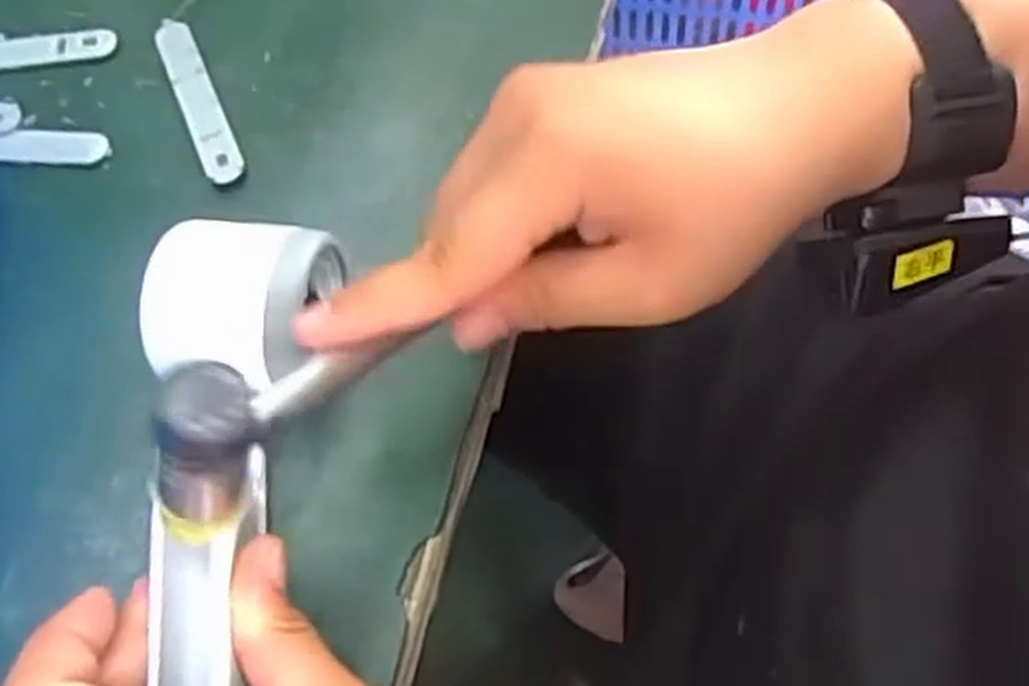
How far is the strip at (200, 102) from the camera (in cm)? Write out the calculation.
Opposite edges: (164, 19), (231, 184)
True size ~ 7.4 cm
Apparent size = sqrt((231 - 164)**2 + (184 - 19)**2) = 178 px
Focal length ~ 1040 px
Distance from the camera = focal length * true size / apparent size = 1040 * 7.4 / 178 = 43.2 cm
